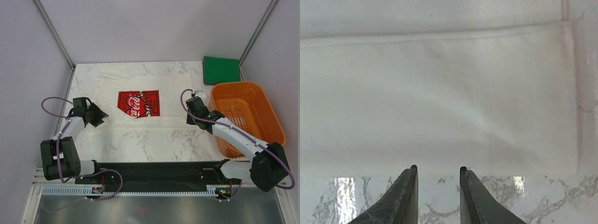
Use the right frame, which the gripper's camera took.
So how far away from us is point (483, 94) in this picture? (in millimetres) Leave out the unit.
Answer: 236
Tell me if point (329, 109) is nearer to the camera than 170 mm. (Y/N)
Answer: N
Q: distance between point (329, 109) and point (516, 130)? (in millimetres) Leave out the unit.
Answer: 117
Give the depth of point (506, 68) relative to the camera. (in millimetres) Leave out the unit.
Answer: 233
